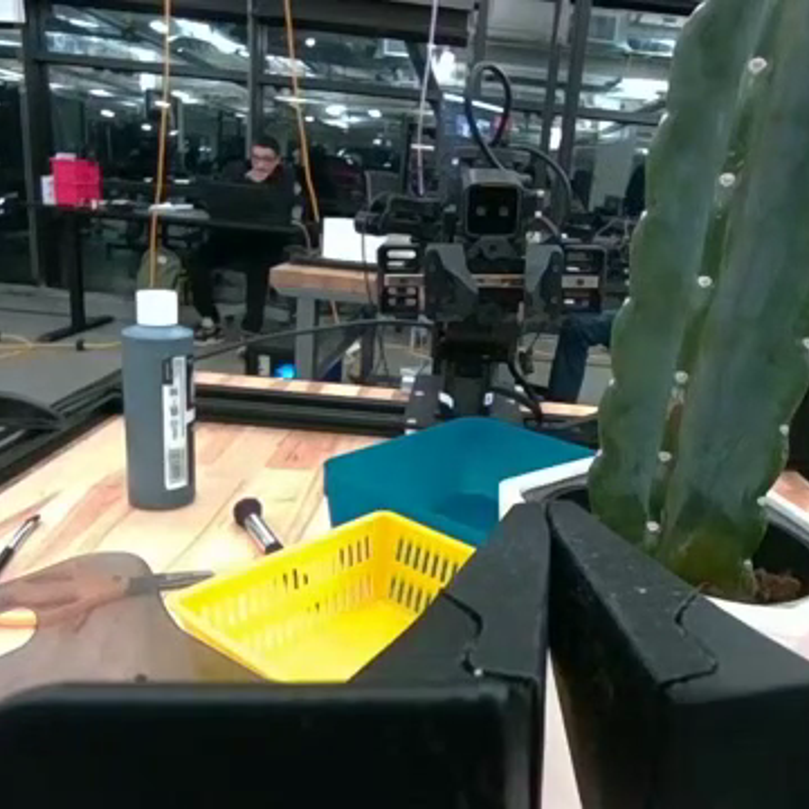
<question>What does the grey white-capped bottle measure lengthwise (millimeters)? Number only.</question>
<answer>164</answer>
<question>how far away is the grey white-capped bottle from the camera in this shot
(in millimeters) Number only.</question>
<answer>532</answer>
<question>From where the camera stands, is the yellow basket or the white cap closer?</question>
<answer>yellow basket</answer>
